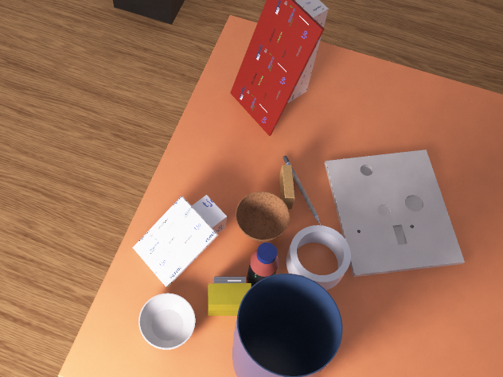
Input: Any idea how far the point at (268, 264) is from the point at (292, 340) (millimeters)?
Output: 144
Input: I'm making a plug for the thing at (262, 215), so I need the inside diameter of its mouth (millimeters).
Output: 87
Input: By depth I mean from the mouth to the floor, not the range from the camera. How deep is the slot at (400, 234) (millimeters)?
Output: 7
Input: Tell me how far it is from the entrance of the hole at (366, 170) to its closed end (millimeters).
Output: 8
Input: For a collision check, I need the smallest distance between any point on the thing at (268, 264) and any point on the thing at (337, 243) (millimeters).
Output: 28
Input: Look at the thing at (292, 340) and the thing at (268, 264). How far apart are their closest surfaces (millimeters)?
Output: 46
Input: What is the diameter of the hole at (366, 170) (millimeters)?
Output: 23
